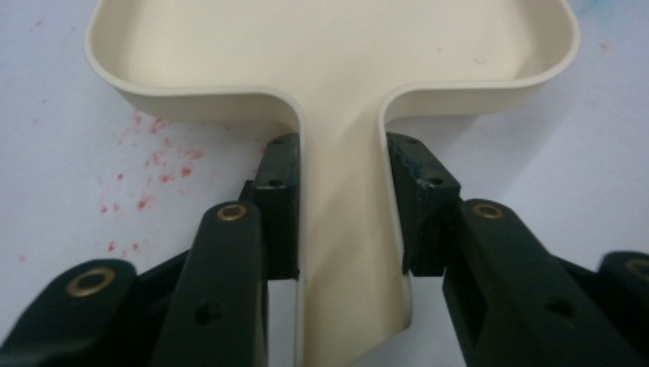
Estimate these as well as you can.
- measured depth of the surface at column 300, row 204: 93 mm
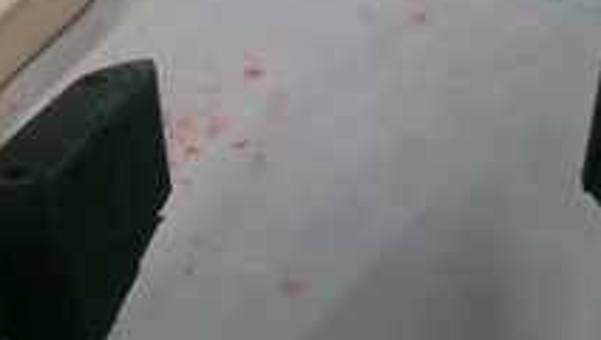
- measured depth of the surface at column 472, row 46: 147 mm
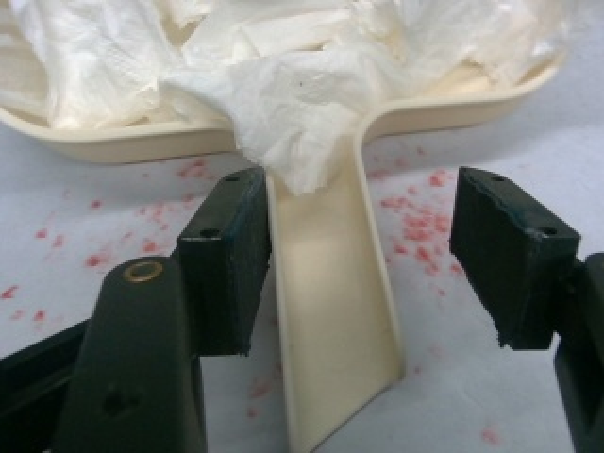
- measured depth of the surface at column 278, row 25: 117 mm
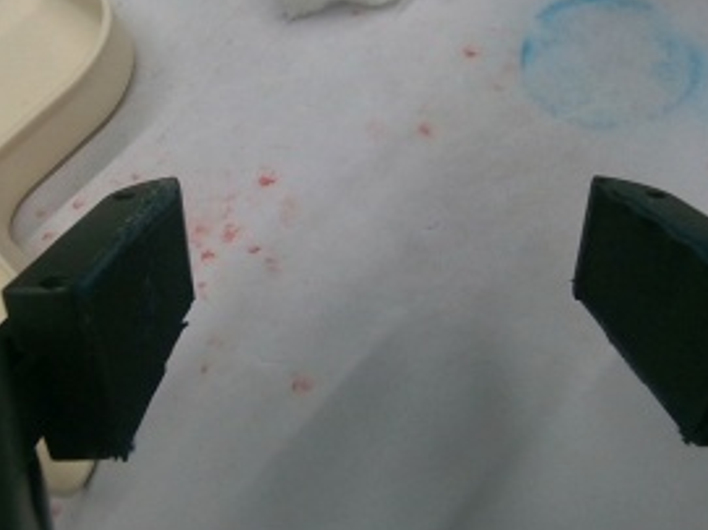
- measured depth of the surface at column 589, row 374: 119 mm
